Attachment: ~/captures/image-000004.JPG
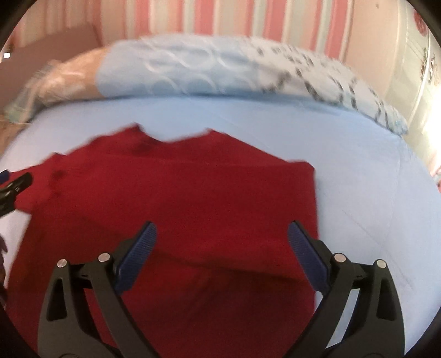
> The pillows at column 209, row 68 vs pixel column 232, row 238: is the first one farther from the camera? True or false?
True.
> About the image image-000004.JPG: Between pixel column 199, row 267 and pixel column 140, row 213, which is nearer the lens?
Pixel column 199, row 267.
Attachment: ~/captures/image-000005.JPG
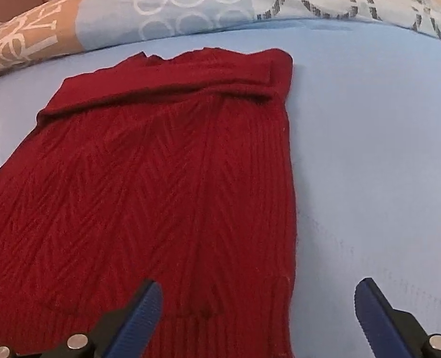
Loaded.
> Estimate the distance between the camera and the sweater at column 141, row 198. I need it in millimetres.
267 millimetres.
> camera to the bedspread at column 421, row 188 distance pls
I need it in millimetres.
249 millimetres.
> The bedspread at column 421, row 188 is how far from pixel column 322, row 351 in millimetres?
198 millimetres.
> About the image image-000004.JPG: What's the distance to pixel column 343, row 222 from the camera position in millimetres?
180 millimetres.
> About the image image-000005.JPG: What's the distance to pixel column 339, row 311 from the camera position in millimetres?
175 millimetres.
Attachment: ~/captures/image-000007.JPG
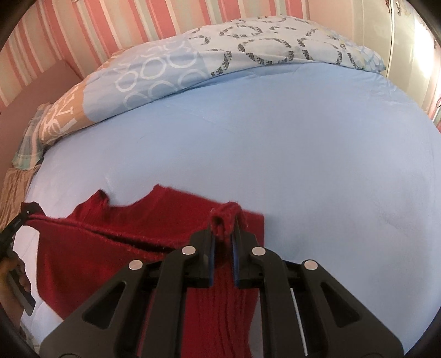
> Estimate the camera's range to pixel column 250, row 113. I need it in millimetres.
334 millimetres.
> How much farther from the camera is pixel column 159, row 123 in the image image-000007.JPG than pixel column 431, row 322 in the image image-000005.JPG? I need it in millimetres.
239 millimetres.
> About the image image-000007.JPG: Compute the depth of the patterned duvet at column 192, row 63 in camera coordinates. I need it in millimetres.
411 millimetres.
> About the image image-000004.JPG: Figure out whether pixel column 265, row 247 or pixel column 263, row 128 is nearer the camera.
Pixel column 265, row 247.
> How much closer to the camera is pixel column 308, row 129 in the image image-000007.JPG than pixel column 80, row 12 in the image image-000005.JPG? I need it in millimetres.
415 millimetres.
